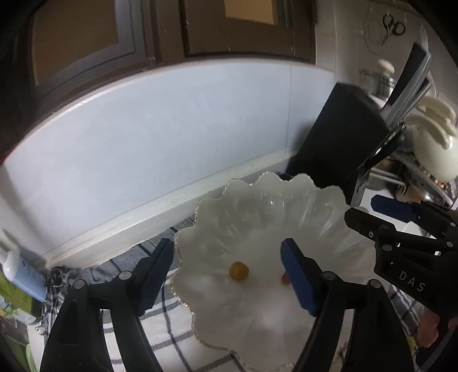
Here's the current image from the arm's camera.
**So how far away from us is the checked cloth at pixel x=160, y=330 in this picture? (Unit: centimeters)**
approximately 17.3 centimeters

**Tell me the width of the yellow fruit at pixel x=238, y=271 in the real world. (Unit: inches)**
approximately 1.1 inches

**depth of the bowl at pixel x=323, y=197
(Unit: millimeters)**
approximately 264 millimeters

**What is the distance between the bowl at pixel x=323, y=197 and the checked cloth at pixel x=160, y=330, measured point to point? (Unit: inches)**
approximately 12.6 inches

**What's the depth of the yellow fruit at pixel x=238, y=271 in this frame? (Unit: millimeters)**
approximately 214 millimeters

